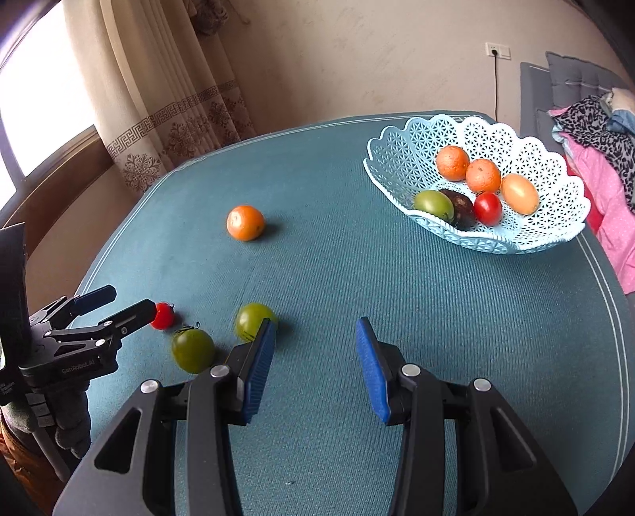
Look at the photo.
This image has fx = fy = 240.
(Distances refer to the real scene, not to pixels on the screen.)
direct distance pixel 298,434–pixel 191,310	149 millimetres.
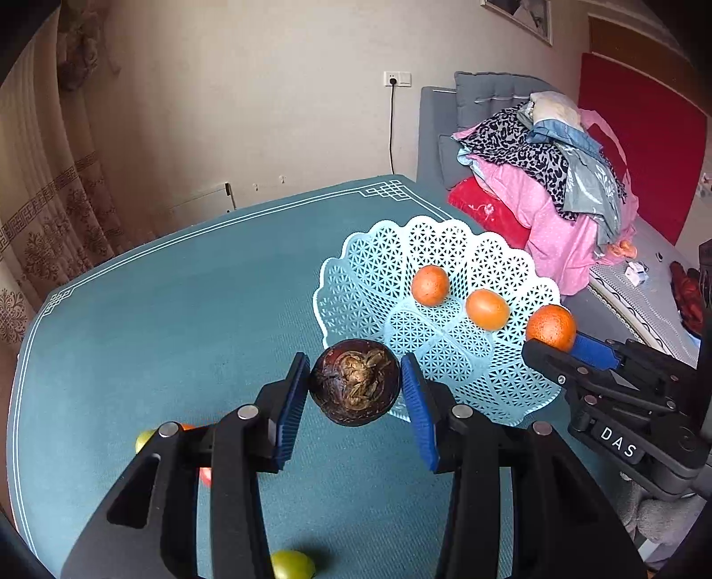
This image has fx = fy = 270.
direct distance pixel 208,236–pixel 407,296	304 millimetres.
